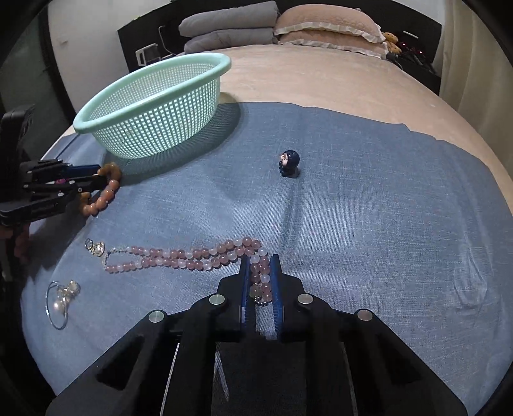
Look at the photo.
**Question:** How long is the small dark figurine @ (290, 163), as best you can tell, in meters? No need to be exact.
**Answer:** Approx. 0.02 meters

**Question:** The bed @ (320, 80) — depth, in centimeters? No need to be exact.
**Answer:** Approx. 30 centimeters

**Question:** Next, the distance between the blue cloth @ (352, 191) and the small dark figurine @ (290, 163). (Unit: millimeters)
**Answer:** Approx. 53 millimeters

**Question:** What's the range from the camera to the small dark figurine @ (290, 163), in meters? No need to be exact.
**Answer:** Approx. 0.15 meters

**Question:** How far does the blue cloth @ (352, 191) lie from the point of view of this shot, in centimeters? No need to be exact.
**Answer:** Approx. 14 centimeters

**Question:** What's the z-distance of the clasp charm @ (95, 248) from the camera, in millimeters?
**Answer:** Approx. 129 millimeters

